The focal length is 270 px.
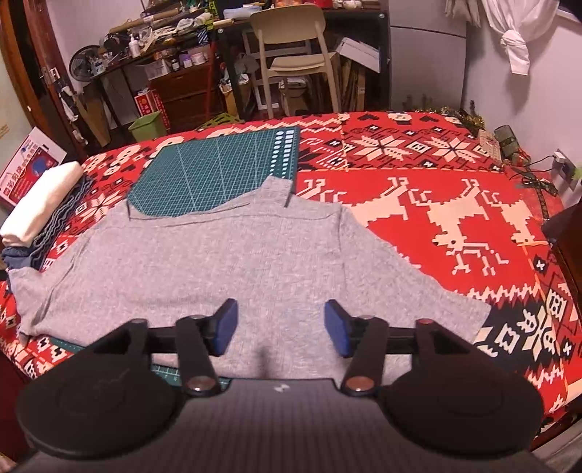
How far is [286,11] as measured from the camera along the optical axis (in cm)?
85.5

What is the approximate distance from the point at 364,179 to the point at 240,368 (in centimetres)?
27.3

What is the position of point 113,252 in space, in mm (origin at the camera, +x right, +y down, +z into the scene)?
(-222, 19, 310)

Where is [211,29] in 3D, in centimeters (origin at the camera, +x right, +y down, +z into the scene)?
(-43.9, -131.8, 128.3)

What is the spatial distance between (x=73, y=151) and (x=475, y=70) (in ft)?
9.359

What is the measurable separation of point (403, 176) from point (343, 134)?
15.3 cm

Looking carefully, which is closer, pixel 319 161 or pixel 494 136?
pixel 319 161

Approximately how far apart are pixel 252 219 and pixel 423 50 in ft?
5.160

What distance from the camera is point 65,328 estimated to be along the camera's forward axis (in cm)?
23.9

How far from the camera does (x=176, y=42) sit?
1.357m

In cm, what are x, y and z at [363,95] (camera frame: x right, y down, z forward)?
(52.8, -91.9, 150.2)

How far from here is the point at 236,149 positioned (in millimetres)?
457

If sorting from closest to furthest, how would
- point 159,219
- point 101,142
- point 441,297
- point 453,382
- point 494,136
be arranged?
point 453,382 < point 441,297 < point 159,219 < point 494,136 < point 101,142

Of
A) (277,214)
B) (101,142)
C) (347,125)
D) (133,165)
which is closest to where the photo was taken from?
(277,214)

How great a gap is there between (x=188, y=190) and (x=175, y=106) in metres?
1.720

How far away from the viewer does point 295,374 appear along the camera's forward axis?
18.6 centimetres

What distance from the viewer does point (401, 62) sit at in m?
1.194

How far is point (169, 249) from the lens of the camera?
29.6 centimetres

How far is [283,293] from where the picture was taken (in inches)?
9.34

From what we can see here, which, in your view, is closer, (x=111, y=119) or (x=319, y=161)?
(x=319, y=161)

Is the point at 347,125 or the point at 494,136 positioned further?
the point at 494,136

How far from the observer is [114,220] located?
34.6 centimetres

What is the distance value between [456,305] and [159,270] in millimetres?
303
